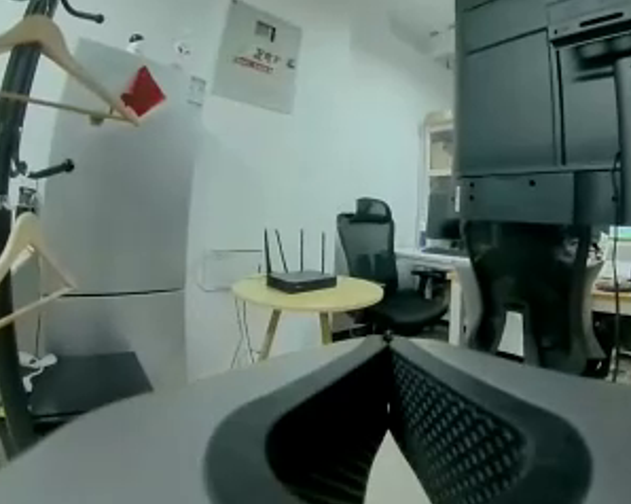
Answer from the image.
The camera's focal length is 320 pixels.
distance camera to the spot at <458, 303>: 143 centimetres
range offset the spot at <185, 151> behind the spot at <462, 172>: 47 centimetres
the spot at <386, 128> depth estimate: 234 centimetres
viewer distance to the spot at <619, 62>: 34 centimetres
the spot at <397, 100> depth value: 238 centimetres
